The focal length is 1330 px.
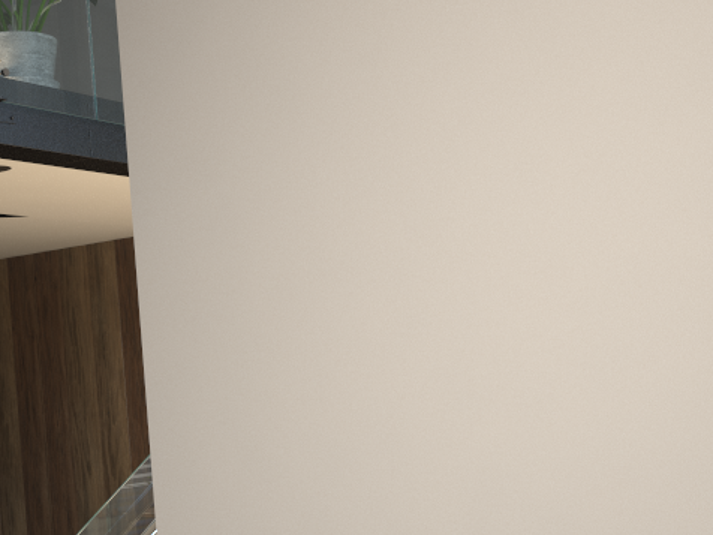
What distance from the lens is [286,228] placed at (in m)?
0.61

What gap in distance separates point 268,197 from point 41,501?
35.6ft

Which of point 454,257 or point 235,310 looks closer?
point 454,257

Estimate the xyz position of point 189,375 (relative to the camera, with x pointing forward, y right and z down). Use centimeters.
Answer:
(64, -8, 5)

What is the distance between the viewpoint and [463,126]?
0.57 m

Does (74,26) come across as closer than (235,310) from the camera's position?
No

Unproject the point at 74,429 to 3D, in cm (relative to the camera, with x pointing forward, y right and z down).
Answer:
(1079, -231, 132)

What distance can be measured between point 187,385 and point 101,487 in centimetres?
1032

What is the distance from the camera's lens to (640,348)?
52 cm

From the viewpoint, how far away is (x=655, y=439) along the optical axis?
1.69 feet

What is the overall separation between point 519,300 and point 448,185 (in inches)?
2.3

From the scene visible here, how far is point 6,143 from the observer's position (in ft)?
21.5

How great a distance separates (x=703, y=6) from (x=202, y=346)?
0.27 metres

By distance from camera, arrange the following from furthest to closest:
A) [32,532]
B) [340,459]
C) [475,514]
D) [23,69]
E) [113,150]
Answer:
1. [32,532]
2. [113,150]
3. [23,69]
4. [340,459]
5. [475,514]

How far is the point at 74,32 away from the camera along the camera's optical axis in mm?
6988

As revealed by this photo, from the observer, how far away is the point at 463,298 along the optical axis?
56 centimetres

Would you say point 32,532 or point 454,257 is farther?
point 32,532

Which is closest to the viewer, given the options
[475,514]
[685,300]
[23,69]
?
[685,300]

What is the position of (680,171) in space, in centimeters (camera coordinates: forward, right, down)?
(51, 12, -4)

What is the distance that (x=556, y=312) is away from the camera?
0.54 m

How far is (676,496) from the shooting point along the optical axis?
510mm

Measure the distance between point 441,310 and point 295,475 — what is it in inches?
4.2

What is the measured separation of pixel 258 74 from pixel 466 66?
11 cm
